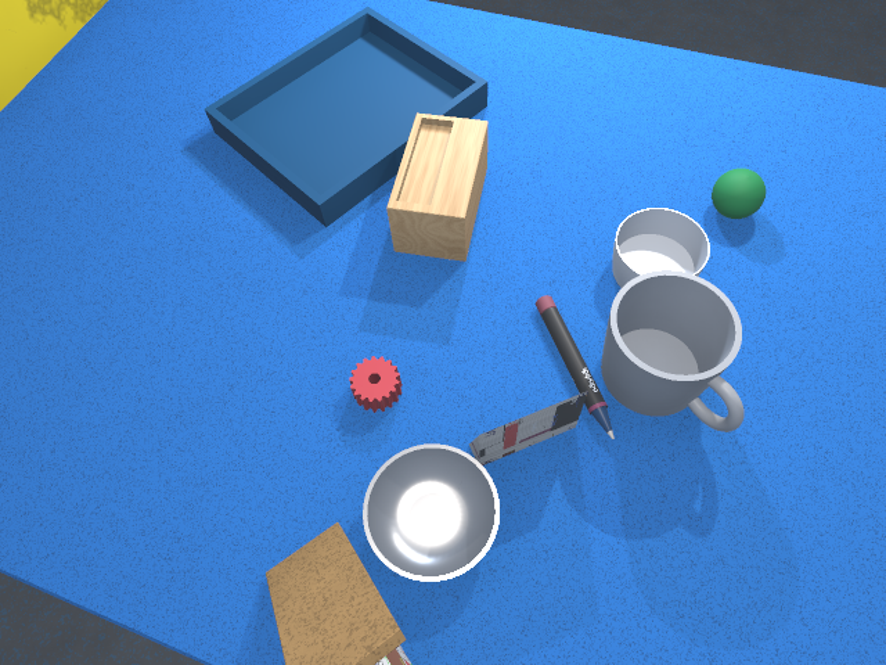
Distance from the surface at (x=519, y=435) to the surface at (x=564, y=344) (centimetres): 9
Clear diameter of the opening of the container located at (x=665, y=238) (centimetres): 7
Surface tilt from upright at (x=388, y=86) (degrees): 90
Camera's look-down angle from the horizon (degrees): 60
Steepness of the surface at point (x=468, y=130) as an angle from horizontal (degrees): 0
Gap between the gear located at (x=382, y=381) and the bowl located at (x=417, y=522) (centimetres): 4
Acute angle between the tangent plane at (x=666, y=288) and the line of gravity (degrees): 4
